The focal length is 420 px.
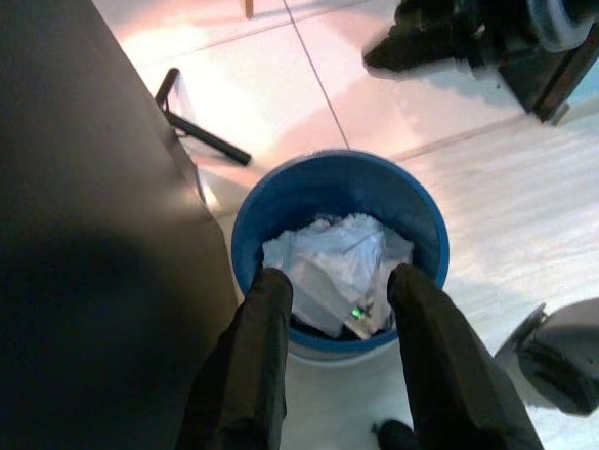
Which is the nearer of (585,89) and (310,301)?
(310,301)

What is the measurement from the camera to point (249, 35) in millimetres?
1079

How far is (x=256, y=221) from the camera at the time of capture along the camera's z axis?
2.012 feet

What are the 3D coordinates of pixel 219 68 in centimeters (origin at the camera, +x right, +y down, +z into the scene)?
(-19.8, -39.0, 104.1)

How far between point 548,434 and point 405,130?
621mm

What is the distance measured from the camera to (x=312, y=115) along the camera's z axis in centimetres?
95.7

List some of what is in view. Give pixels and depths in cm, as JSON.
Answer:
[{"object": "trash", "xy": [337, 257], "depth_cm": 67.4}]

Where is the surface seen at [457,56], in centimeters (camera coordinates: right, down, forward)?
(9.1, -9.7, 23.9)

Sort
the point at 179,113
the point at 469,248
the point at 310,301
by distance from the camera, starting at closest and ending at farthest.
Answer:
the point at 310,301 → the point at 469,248 → the point at 179,113

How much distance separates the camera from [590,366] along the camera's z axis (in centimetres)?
31.5

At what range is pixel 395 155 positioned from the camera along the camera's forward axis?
0.895 m

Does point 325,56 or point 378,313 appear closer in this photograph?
point 378,313

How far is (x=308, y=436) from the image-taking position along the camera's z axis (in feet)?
2.272

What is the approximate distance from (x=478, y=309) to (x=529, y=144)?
380 mm

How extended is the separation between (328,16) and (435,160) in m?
0.498

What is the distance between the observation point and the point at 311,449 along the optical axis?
2.243 feet

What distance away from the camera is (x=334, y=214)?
73.1cm

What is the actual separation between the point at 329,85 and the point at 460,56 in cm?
78.5
